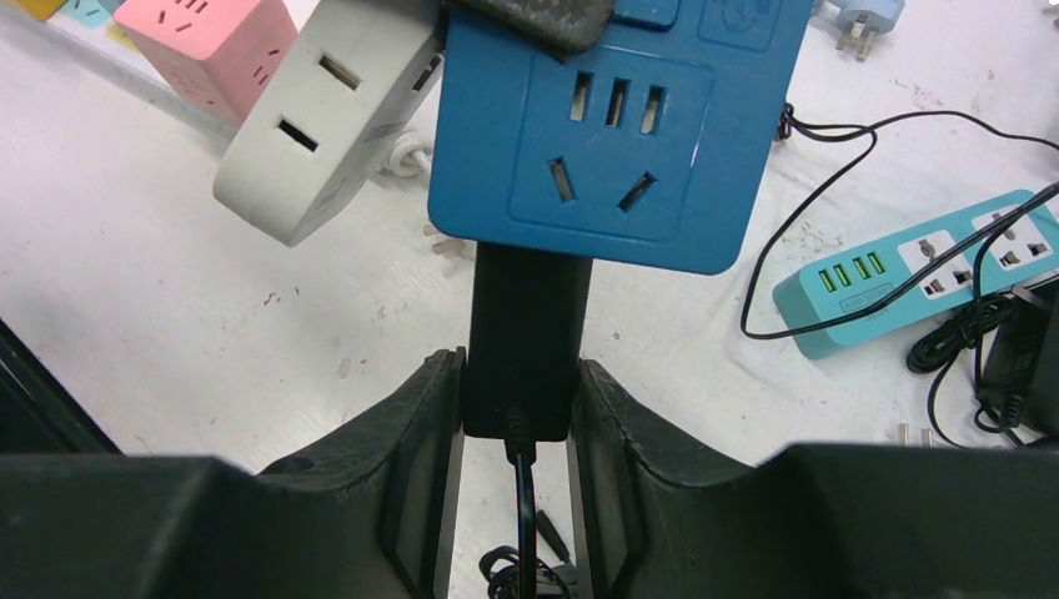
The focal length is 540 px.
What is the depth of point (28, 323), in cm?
30.7
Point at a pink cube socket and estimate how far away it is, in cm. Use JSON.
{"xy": [215, 43], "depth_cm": 26.0}
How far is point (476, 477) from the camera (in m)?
0.28
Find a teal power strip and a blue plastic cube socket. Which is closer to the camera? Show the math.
Teal power strip: pixel (847, 280), depth ~ 29.1 cm
Blue plastic cube socket: pixel (601, 155), depth ~ 9.5 cm
Compare the depths: 9.5 < 29.1
Answer: blue plastic cube socket
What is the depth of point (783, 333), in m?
0.30
